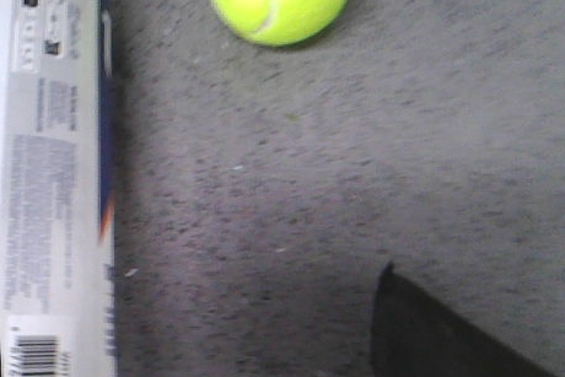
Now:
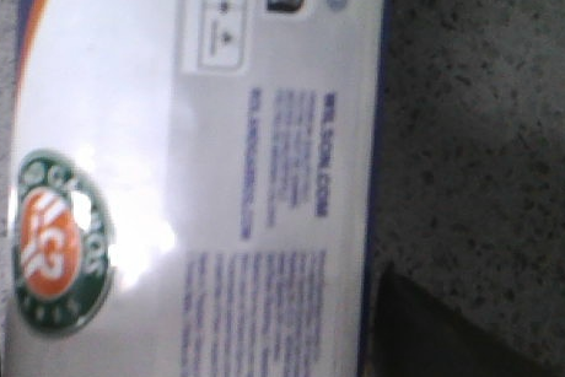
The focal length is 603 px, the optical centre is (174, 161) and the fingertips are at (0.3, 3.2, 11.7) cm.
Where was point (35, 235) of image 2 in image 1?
out of view
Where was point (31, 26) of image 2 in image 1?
out of view
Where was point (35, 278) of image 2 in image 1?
out of view
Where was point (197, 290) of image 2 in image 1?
[18, 149]
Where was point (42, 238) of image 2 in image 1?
out of view
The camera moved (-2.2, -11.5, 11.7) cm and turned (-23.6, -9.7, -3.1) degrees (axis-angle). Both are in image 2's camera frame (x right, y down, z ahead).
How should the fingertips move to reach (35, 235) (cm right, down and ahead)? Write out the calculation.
In image 1: out of view, so can't triangulate
Estimated depth ≈ 9.8 cm
Right of the camera = (x − centre x) × depth / focal length = (35 − 174) × 9.8 / 603 = -2.3 cm
Down from the camera = (y − centre y) × depth / focal length = (235 − 161) × 9.8 / 603 = 1.2 cm
Offset = (right, down, depth) − fingertips = (-2.3, 1.2, 9.8) − (0.3, 3.2, 11.7) = (-2.6, -2.0, -1.9) cm
Between the fingers? no
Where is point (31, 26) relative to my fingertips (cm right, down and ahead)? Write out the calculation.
In image 1: out of view, so can't triangulate
Estimated depth ≈ 9.8 cm
Right of the camera = (x − centre x) × depth / focal length = (31 − 174) × 9.8 / 603 = -2.3 cm
Down from the camera = (y − centre y) × depth / focal length = (26 − 161) × 9.8 / 603 = -2.2 cm
Offset = (right, down, depth) − fingertips = (-2.3, -2.2, 9.8) − (0.3, 3.2, 11.7) = (-2.6, -5.4, -1.9) cm
Between the fingers? no
